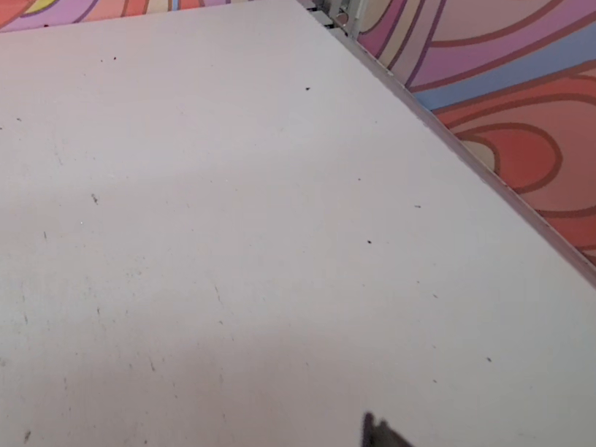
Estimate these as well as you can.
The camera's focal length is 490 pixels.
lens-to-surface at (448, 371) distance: 22.6 centimeters
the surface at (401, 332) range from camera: 23.3 centimeters
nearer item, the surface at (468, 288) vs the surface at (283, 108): the surface at (468, 288)
